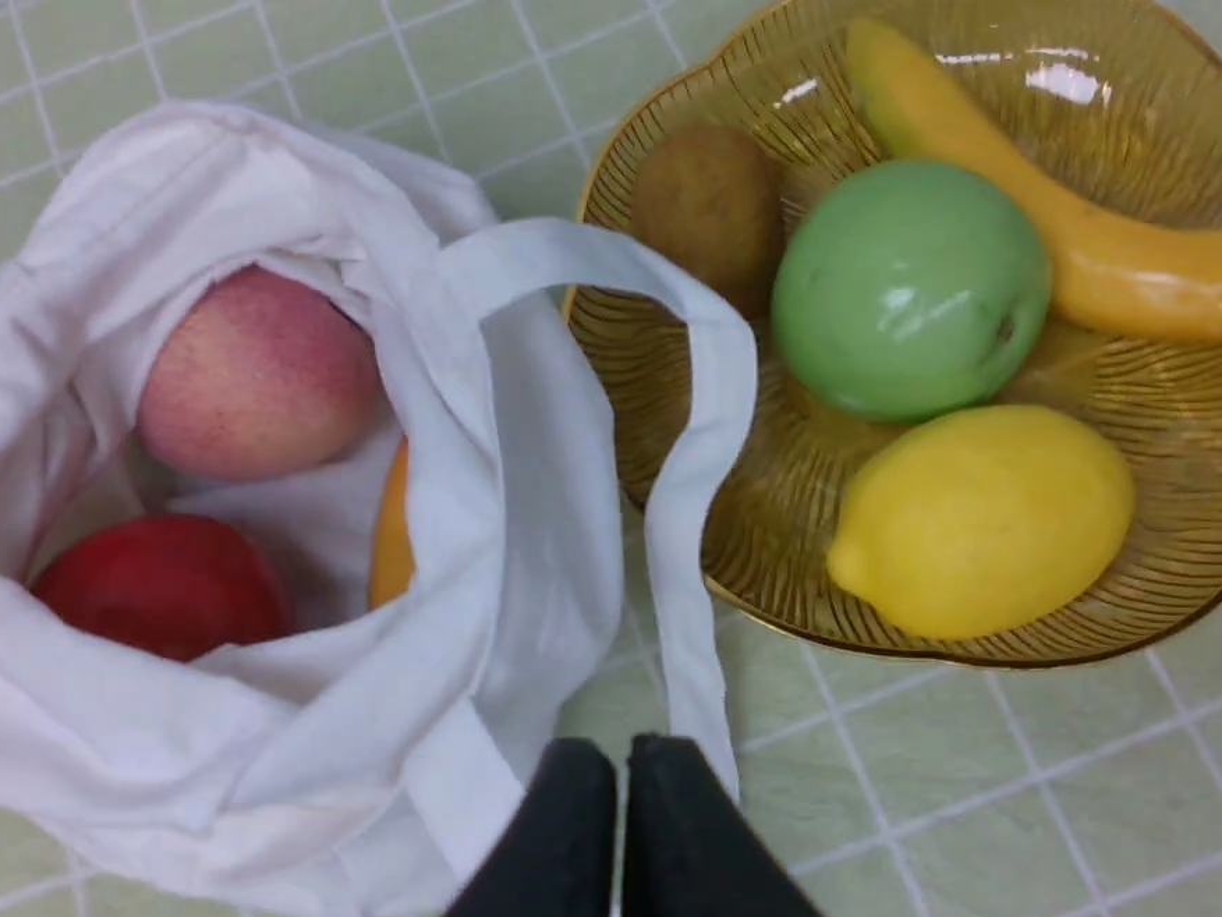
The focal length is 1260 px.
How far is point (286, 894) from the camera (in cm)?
34.4
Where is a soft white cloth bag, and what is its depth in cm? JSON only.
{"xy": [251, 751], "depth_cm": 28.3}
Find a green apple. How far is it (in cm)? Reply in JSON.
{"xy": [906, 284], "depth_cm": 35.5}
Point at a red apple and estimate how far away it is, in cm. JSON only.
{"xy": [163, 583], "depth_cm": 34.6}
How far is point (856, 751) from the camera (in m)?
0.382
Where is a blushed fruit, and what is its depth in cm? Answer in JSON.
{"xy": [259, 372], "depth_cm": 37.4}
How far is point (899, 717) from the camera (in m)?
0.385
